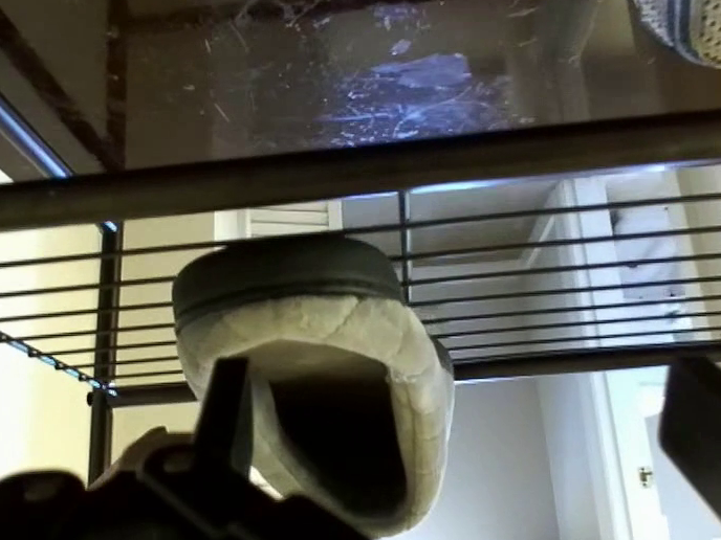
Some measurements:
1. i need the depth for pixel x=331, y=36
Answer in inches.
Close to 15.3in.
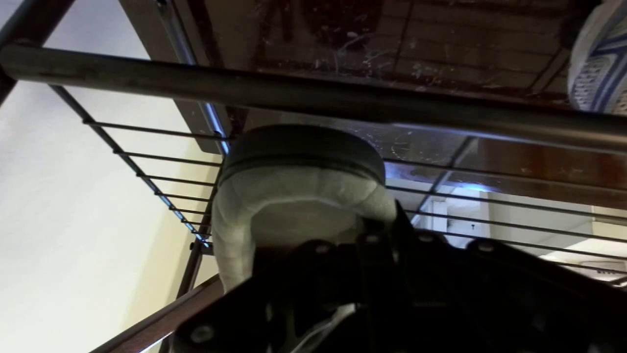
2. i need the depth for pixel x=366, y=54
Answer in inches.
Close to 12.2in.
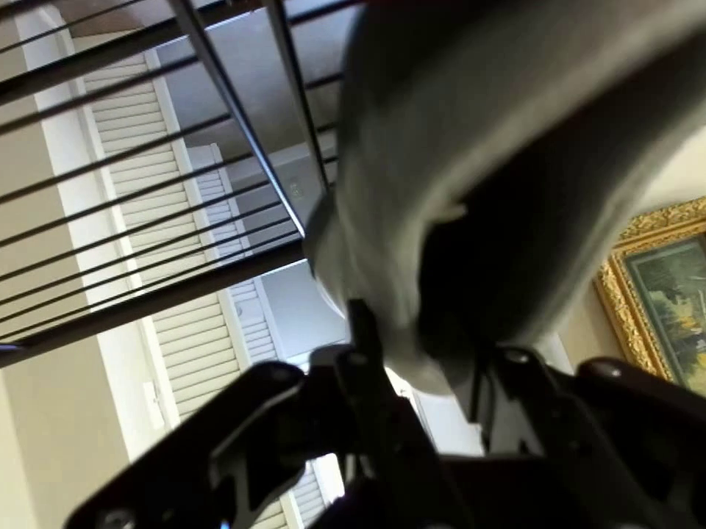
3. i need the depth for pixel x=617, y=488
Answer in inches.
Close to 3.2in.
